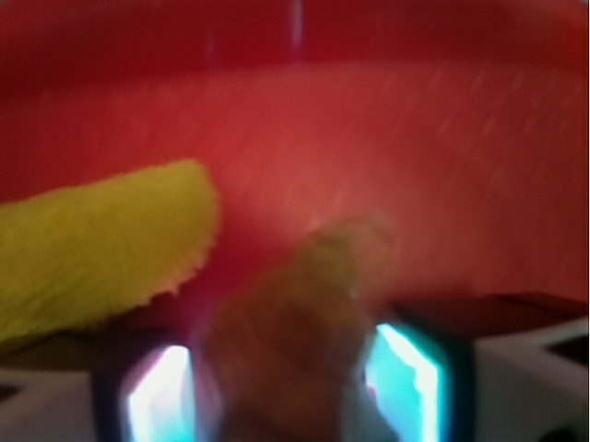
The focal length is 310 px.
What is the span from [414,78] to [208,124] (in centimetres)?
5.5

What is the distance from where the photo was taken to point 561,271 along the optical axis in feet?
0.248

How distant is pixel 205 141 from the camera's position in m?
0.077

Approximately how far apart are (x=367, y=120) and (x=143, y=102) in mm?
58

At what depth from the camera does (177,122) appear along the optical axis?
0.077 metres

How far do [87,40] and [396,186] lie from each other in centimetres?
8.8

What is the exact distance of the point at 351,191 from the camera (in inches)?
3.03

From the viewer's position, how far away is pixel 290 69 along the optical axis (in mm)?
78

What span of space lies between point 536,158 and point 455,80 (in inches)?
1.21

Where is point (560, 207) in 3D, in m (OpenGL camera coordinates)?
(0.076, 0.005, -0.076)

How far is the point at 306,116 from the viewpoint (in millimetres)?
77

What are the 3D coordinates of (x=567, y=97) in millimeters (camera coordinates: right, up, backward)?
(83, 37, -78)

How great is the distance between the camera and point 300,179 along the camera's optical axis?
0.252 ft

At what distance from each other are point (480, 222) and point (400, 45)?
51 mm

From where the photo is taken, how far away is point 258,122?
77 mm

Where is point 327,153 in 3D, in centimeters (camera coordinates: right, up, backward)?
(1.2, 1.8, -7.7)

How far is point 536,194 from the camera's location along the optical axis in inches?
3.01

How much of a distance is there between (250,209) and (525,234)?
7.2 centimetres
